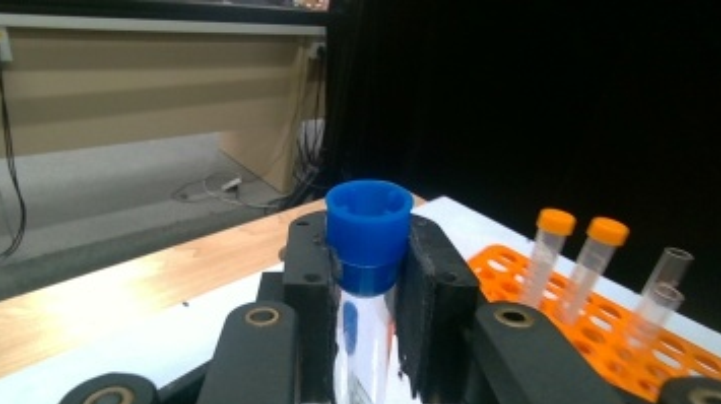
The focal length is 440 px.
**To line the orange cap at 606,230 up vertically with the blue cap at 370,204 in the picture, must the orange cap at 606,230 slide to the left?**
yes

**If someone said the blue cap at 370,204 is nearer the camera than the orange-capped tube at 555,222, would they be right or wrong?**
right

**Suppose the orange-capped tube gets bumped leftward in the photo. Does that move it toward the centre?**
yes

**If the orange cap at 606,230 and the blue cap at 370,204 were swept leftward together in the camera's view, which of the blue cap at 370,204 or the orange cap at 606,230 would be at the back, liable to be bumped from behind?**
the orange cap

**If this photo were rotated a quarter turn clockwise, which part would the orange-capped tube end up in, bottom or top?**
bottom

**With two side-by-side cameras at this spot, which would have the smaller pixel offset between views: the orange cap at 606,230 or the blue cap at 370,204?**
the orange cap

